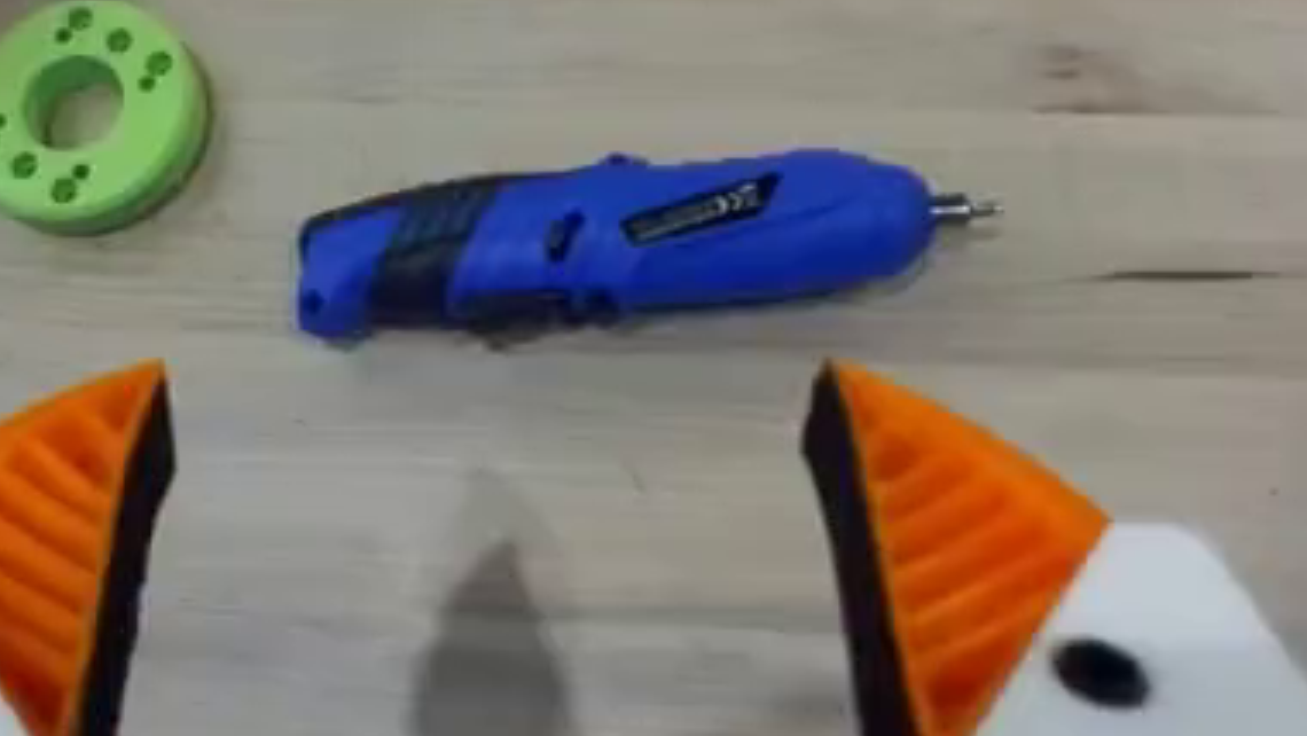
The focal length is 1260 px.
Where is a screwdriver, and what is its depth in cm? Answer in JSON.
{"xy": [627, 242], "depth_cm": 39.0}
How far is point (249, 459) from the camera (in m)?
0.428
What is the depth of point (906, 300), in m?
0.419
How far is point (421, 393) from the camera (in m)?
0.428
